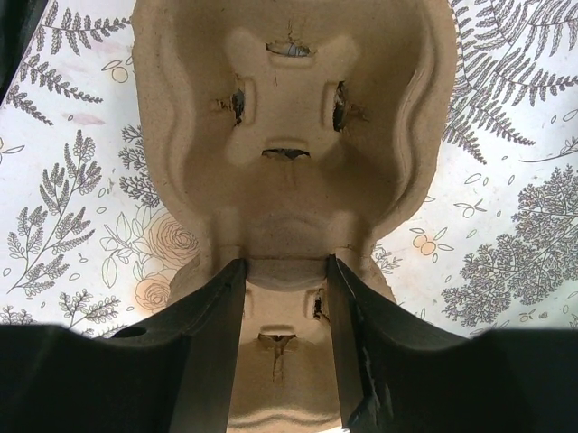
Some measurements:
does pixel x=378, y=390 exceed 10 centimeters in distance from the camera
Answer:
No.
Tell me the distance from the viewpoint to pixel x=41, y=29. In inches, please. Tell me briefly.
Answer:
From where the picture was taken, pixel x=41, y=29 is about 6.2 inches away.
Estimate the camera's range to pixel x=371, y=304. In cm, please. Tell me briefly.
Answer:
Relative to the camera, pixel x=371, y=304 sits at a depth of 9.4 centimeters.
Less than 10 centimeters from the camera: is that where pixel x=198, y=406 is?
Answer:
Yes.
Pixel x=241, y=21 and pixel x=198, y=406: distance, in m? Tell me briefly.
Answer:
Straight-line distance, pixel x=241, y=21 to pixel x=198, y=406: 0.129 meters.
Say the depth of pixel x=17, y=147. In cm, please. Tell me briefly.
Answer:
In this image, the depth of pixel x=17, y=147 is roughly 17.6 centimeters.
